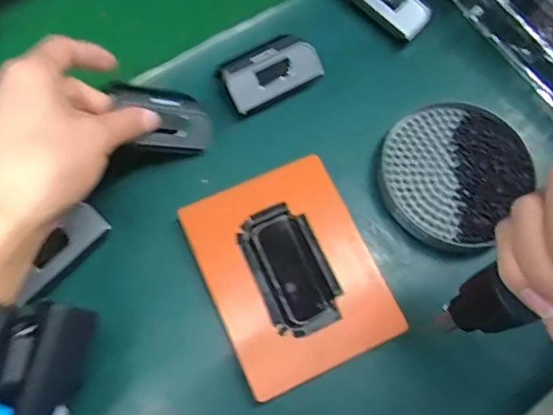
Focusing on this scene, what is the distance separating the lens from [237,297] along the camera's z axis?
346mm

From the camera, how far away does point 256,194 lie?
37.1cm

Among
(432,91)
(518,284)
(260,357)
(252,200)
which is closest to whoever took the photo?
(518,284)

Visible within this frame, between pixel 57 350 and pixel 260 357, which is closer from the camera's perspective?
pixel 57 350

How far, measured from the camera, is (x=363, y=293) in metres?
0.353

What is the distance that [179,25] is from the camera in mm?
512

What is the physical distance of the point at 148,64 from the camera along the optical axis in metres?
0.530

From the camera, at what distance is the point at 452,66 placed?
17.44 inches

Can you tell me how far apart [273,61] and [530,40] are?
0.201 m

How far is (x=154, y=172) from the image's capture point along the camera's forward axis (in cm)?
38.9

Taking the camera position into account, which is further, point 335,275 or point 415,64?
point 415,64

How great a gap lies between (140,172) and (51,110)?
120 mm

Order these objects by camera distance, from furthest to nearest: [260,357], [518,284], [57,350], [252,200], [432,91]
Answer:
[432,91]
[252,200]
[260,357]
[57,350]
[518,284]

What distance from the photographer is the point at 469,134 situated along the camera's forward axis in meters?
0.402

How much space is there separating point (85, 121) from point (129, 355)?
6.43 inches

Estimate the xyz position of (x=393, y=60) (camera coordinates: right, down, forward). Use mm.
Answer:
(97, -123, 428)

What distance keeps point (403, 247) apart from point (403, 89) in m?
0.133

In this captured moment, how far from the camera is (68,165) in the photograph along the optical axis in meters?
0.263

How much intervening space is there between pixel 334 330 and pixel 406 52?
0.239 metres

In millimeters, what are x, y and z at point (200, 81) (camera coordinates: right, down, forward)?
(-62, -102, 414)

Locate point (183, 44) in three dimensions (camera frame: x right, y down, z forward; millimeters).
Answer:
(-95, -166, 515)

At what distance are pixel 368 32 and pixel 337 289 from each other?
220 mm

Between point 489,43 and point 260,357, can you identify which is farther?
point 489,43
